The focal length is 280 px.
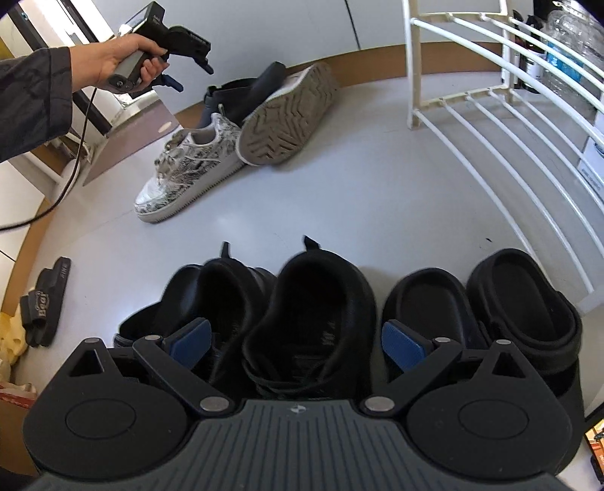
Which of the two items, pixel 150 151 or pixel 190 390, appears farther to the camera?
pixel 150 151

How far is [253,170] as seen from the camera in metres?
0.529

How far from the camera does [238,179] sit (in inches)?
20.85

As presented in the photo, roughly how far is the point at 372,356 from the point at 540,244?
281 millimetres

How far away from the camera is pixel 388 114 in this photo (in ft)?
1.617

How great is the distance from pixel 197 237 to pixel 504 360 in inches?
19.46

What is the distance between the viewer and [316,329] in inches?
11.55

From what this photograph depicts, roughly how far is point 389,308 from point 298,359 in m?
0.103

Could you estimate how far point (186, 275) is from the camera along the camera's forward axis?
403 millimetres

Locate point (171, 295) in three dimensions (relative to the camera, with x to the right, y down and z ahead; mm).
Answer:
(-194, 57, 396)

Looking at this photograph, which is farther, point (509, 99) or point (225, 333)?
point (509, 99)

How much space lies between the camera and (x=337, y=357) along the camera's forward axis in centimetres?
20.1

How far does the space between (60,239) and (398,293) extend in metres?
1.155

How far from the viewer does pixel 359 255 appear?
368 mm

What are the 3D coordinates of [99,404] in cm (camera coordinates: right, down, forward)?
(-4.9, 3.6, 4.9)

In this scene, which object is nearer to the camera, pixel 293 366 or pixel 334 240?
pixel 293 366

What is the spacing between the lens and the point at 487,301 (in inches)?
9.19

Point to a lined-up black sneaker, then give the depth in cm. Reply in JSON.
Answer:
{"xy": [313, 313], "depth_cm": 29.2}
